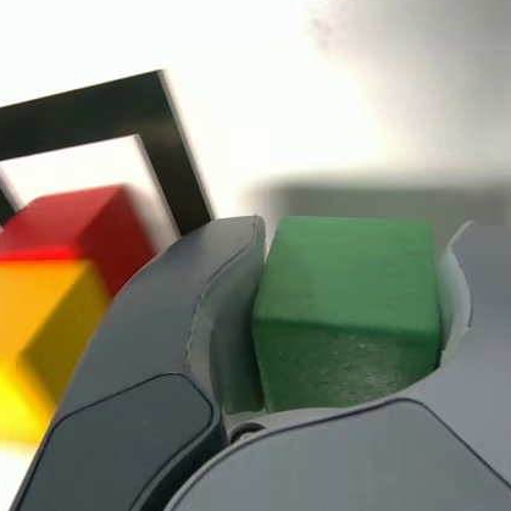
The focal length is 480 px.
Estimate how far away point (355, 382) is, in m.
0.11
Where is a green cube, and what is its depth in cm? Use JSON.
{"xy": [348, 307], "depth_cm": 10.5}
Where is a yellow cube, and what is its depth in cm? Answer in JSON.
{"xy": [0, 343], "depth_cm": 11.9}
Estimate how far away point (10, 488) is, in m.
0.37
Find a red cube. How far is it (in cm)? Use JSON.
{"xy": [76, 231], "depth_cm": 14.9}
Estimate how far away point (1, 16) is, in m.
0.14
